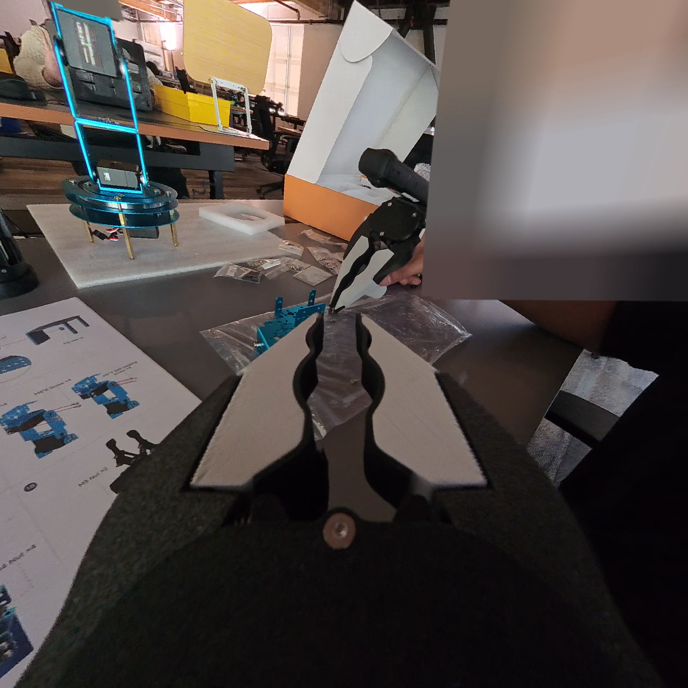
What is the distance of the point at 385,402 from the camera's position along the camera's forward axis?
84 mm

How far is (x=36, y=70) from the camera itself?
3.474 ft

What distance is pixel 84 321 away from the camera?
0.914ft

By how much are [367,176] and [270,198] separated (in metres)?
3.867

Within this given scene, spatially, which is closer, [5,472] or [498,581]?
[498,581]

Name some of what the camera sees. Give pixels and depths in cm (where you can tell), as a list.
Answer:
- foam sheet (149, 253): 40.1 cm
- blue acrylic stand (111, 149)
- blue bracket (286, 320)
- printed instruction sheet (56, 409): 20.5 cm
- bag (409, 327): 38.9 cm

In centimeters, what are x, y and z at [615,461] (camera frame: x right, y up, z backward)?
(23.5, -10.2, -25.0)

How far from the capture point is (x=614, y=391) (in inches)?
69.08

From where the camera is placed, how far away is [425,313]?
42.7 centimetres

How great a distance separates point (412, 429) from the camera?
7.6cm

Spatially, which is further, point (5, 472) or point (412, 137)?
point (412, 137)

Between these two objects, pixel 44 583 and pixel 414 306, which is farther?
pixel 414 306

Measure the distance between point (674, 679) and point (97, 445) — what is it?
1.188 ft

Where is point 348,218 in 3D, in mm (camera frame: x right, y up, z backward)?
(10, 257, -591)

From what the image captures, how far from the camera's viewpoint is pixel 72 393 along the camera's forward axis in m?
0.218

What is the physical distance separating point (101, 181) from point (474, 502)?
48.3 centimetres

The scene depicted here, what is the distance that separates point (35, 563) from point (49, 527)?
1.6 cm

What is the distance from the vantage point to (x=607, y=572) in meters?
0.203
